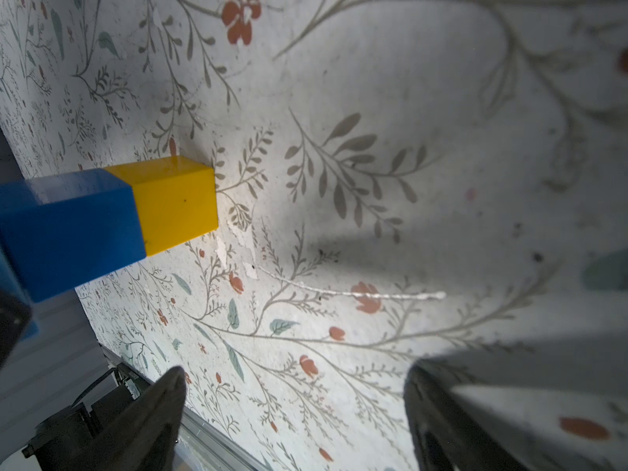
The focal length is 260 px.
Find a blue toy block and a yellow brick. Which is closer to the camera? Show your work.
Blue toy block: pixel (64, 221), depth ≈ 9.3 cm
Yellow brick: pixel (172, 183), depth ≈ 11.7 cm
Depths: 9.3 < 11.7
Closer to the camera: blue toy block
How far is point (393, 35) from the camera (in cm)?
6.6
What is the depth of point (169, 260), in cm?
20.3
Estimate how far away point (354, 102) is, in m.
0.08
